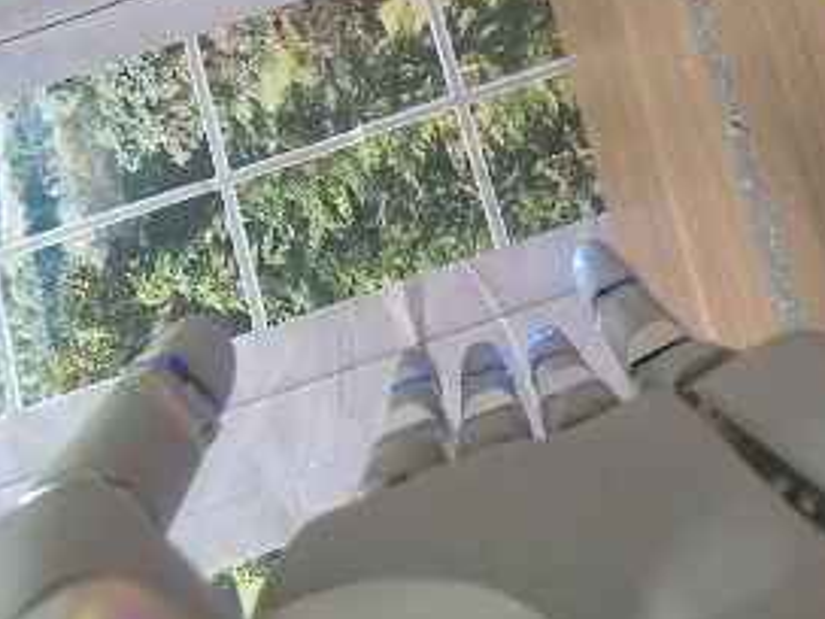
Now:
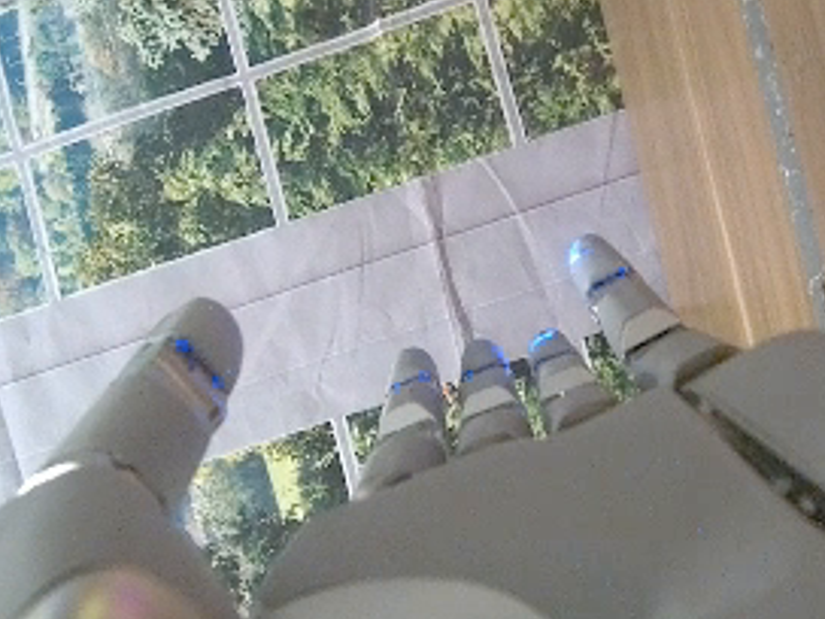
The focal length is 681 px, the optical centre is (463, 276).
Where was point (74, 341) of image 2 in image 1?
[35, 454]
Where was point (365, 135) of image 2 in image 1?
[346, 238]
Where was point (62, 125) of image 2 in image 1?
[33, 229]
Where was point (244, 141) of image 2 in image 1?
[222, 244]
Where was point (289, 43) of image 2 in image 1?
[271, 148]
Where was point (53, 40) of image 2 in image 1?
[28, 144]
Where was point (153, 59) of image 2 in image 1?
[131, 162]
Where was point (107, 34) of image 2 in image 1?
[85, 138]
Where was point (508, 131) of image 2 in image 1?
[490, 235]
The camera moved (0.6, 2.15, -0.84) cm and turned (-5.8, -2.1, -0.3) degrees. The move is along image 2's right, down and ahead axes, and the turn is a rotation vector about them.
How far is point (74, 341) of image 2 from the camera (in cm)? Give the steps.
Same point in image 1: (35, 454)
Lens distortion: small, but non-square pixels can throw off triangulation
Estimated depth ~ 54.5 cm
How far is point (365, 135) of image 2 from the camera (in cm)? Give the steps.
Same point in image 1: (346, 238)
Lens distortion: small, but non-square pixels can throw off triangulation
Estimated depth ~ 53.8 cm
